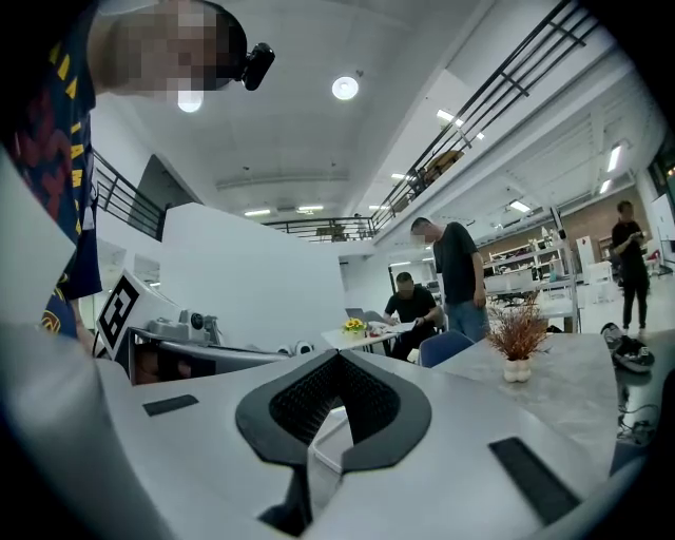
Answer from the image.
### Where along the depth axis is the spot at pixel (243, 136), counting from the camera in m?
3.05 m or so.

### Going by depth from the camera, is the spot at pixel (398, 328) the nearer one relative to the spot at pixel (301, 252)?
Yes.

### Depth check: is the spot at pixel (394, 162) in front of the spot at pixel (227, 285) from the camera's point of view?
No.

### How much farther than the spot at pixel (217, 213) is the spot at pixel (222, 147) from the camera in m?
By about 0.54 m.

